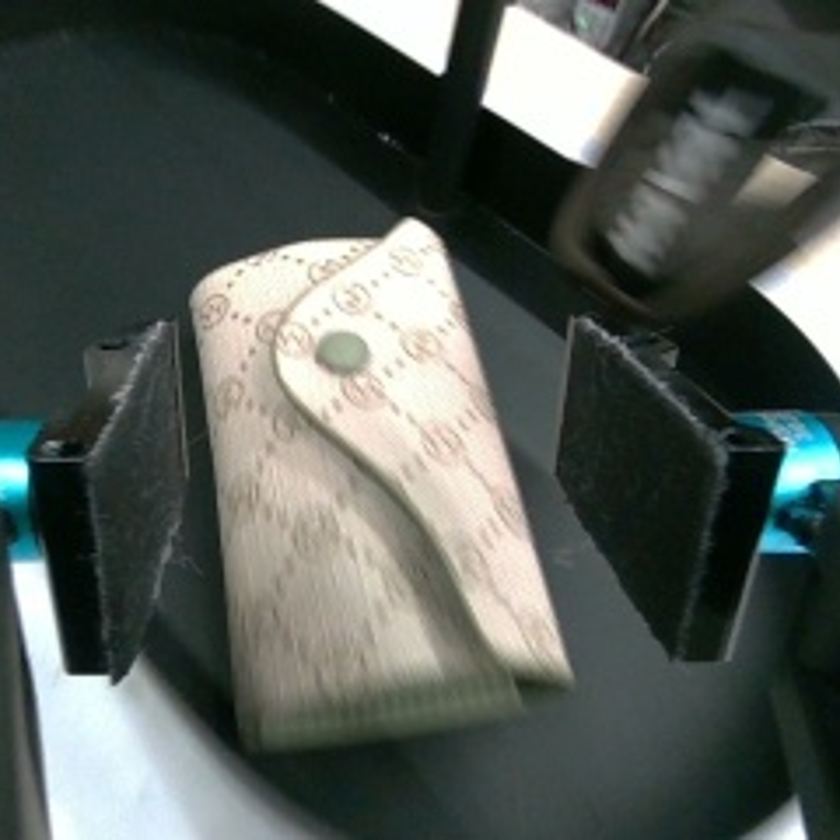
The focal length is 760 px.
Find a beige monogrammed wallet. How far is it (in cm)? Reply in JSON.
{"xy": [390, 614], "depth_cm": 12.4}
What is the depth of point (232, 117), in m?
0.239
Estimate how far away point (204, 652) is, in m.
0.149
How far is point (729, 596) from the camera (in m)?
0.080
